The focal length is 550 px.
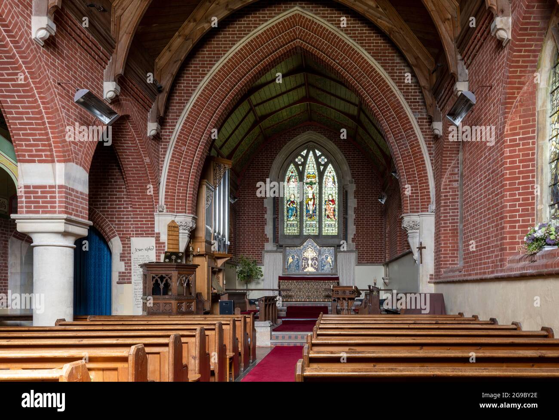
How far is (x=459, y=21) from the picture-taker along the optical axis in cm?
884

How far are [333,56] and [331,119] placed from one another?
7.11 meters

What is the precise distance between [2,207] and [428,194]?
8.40m

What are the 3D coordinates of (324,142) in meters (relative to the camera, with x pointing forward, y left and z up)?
(19.70, -1.59, 2.41)

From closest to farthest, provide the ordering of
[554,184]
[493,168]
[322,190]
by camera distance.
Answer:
[554,184]
[493,168]
[322,190]

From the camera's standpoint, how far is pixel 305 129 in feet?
64.9

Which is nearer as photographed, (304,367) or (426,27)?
(304,367)

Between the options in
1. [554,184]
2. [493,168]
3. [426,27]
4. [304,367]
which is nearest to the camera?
[304,367]

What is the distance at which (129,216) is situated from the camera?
11.5m

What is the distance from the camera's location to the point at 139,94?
10.3 metres

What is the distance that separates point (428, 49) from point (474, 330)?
719 cm

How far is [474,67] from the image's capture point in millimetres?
8344

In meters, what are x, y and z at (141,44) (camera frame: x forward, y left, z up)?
(10.36, 2.59, 3.11)

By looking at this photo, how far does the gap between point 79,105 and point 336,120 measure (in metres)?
11.8

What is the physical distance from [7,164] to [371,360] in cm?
788

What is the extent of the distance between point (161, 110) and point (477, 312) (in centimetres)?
720

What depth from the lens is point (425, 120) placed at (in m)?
11.3

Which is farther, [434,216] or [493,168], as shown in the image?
[434,216]

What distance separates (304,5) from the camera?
11.5 metres

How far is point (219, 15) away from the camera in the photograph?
11.0 metres

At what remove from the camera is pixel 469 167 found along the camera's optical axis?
29.1 feet

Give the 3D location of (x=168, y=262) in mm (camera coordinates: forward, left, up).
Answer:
(9641, 1940, -916)

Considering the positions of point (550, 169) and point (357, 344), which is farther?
point (550, 169)
